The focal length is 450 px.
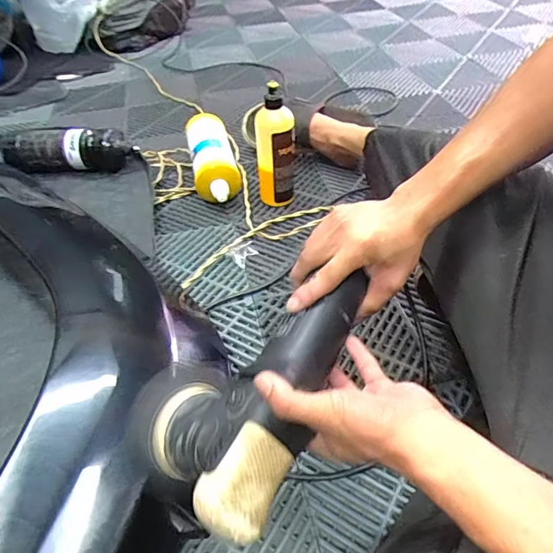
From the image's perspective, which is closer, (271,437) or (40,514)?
(271,437)

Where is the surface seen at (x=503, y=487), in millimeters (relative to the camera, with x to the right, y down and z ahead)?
(134, 125, 265)

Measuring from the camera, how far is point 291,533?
44.3 cm

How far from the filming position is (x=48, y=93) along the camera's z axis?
1266 mm

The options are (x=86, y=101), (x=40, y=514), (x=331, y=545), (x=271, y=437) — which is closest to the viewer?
(x=271, y=437)

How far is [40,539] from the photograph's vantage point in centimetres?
36.6

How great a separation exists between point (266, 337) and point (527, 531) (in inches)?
16.06

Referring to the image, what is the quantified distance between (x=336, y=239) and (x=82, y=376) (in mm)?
427

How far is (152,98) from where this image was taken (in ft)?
3.869

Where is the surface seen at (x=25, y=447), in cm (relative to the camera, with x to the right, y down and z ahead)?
(-22.1, 15.1, 39.3)

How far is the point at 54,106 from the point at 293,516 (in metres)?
1.236

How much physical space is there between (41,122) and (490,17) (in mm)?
1463

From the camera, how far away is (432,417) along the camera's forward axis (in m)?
0.312

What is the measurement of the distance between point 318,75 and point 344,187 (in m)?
0.524

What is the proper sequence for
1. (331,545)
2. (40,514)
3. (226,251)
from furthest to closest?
1. (226,251)
2. (331,545)
3. (40,514)

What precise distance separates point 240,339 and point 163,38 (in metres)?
1.227

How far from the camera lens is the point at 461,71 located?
121.4 cm

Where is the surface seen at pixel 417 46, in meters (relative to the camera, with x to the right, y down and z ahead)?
(0.428, -0.700, 1.365)

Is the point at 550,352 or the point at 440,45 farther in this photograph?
the point at 440,45

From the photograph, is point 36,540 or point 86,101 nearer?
point 36,540

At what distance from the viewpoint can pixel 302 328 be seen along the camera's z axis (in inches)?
15.65

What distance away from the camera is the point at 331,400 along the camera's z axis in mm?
321

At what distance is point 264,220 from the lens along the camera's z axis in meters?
0.791
